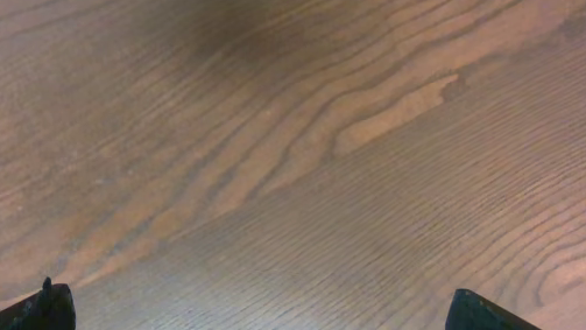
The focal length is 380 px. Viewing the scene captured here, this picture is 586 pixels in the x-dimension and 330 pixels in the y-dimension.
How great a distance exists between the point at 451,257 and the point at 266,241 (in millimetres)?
150

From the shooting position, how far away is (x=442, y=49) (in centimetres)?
33.2

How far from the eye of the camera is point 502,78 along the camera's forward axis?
0.34 metres

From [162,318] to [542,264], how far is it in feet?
1.01

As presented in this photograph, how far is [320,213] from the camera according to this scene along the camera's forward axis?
0.30 metres

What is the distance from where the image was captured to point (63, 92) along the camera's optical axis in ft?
0.91

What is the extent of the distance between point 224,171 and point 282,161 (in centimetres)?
4.6

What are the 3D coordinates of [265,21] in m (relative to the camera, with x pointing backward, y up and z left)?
(-0.311, 0.117, 0.023)

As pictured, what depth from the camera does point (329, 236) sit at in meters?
0.30

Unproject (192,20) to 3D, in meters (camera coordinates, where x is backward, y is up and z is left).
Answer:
(-0.302, 0.116, 0.081)

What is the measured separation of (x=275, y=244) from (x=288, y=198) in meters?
0.04

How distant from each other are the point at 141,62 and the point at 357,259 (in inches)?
9.04

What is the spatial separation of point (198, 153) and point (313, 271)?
0.420 feet

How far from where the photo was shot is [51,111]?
27.5 cm

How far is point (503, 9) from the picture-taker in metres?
0.35

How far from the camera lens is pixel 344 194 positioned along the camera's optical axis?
0.998 feet

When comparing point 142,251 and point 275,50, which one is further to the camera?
point 275,50

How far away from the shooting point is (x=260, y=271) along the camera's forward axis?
28.6 centimetres

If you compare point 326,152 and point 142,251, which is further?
point 326,152

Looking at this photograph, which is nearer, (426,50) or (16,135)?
(16,135)

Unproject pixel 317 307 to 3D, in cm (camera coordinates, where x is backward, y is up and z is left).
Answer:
(-29.0, -11.0, -1.9)
